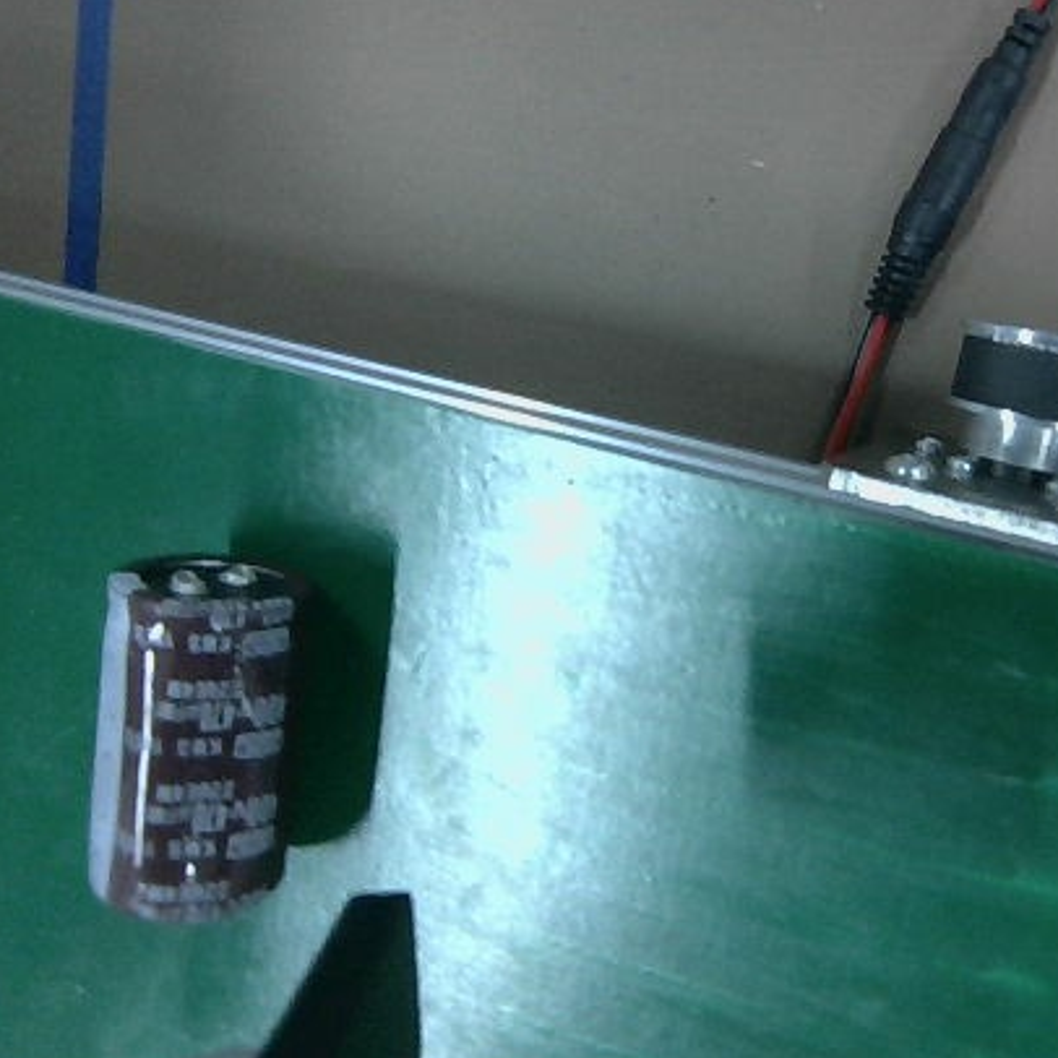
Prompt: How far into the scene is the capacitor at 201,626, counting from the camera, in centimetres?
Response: 18.2

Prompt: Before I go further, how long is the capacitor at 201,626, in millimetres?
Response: 58

